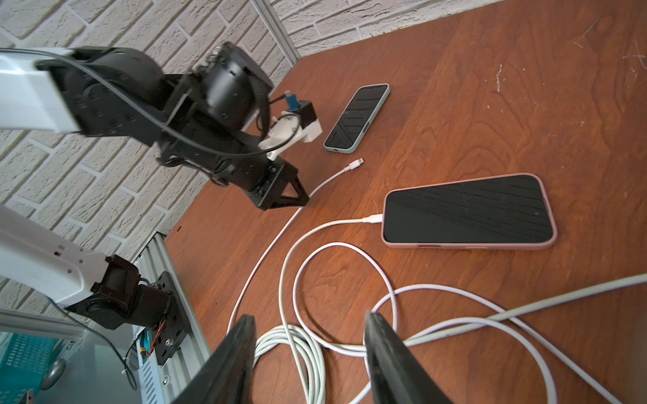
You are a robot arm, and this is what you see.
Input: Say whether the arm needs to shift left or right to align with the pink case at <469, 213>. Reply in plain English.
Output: In this image, the pink case at <469, 213> sits on the gripper's right.
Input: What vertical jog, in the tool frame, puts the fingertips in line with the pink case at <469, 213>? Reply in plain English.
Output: In the tool frame, the vertical correction needed to align with the pink case at <469, 213> is 3.3 centimetres down.
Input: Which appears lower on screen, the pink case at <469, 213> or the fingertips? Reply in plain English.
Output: The fingertips are lower in the image.
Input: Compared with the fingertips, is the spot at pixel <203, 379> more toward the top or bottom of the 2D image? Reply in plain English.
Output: The spot at pixel <203, 379> is closer to the bottom edge than the fingertips.
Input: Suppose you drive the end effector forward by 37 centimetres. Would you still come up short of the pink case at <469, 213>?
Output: no
